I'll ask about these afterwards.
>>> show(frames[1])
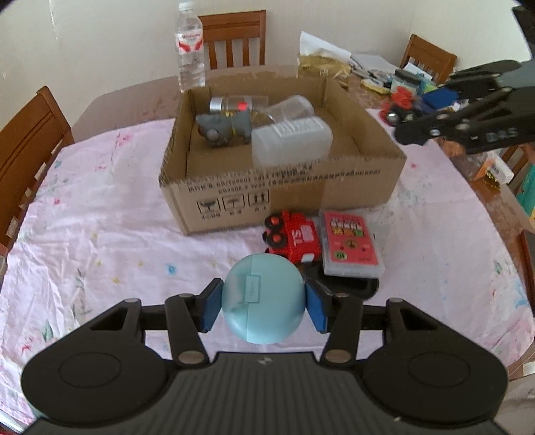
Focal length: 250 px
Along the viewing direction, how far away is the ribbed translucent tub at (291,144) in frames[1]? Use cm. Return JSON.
{"answer_cm": 24.3}

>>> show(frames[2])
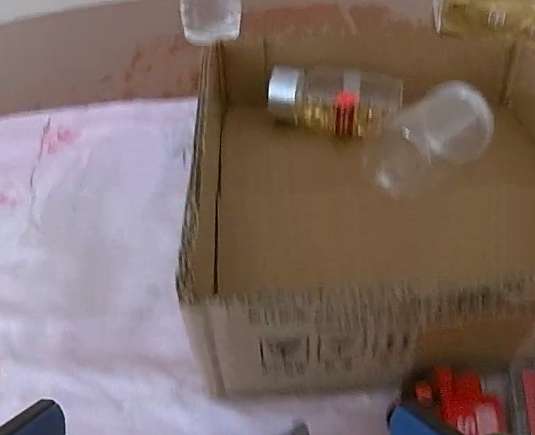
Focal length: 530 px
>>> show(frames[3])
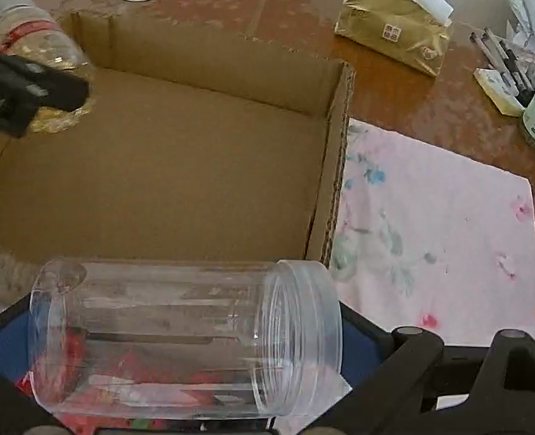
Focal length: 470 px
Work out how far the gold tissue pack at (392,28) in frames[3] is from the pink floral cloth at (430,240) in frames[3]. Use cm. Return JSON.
{"answer_cm": 25.3}

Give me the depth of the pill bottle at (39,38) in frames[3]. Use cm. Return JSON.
{"answer_cm": 20.0}

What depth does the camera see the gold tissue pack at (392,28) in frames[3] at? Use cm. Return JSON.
{"answer_cm": 48.1}

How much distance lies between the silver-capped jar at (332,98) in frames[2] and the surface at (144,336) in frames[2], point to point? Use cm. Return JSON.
{"answer_cm": 19.7}

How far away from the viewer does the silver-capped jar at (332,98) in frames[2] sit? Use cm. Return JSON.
{"answer_cm": 34.5}

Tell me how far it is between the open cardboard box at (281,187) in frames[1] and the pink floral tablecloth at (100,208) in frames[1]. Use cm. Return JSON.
{"answer_cm": 24.0}

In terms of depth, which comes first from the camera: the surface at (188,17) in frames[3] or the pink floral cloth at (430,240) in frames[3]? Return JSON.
{"answer": "pink floral cloth at (430,240) in frames[3]"}

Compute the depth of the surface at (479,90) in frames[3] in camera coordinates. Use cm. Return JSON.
{"answer_cm": 51.4}

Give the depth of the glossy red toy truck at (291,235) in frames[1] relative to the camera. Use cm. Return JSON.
{"answer_cm": 23.0}

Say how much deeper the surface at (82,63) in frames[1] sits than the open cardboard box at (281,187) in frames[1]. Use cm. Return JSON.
{"answer_cm": 61.8}

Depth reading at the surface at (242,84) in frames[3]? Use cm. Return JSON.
{"answer_cm": 39.8}

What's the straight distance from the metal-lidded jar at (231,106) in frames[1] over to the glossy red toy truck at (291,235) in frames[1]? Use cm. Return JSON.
{"answer_cm": 23.4}

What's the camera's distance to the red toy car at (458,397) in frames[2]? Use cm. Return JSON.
{"answer_cm": 21.1}

